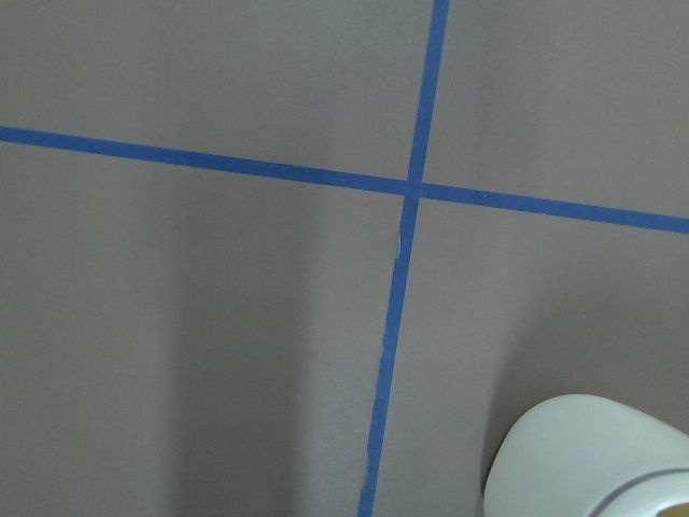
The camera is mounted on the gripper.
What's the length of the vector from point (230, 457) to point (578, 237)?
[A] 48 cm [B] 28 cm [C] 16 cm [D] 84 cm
B
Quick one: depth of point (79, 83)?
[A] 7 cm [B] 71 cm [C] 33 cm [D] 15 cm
C
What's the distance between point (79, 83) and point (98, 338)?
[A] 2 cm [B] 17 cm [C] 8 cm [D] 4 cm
B
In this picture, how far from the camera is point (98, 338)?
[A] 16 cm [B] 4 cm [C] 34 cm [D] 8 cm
C
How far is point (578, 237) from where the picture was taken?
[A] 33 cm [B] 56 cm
A
